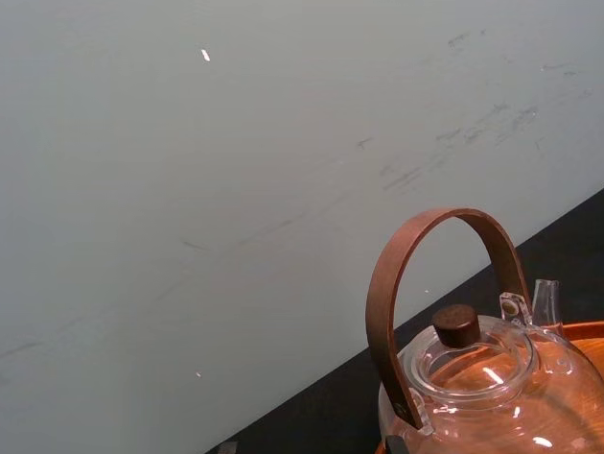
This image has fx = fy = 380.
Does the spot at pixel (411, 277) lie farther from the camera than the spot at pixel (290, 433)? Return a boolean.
True
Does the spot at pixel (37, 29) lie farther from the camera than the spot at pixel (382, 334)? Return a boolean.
True
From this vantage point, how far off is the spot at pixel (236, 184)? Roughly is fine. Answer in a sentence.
Its depth is about 38 centimeters.
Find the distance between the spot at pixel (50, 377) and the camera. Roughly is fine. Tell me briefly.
Maybe 37 centimeters.
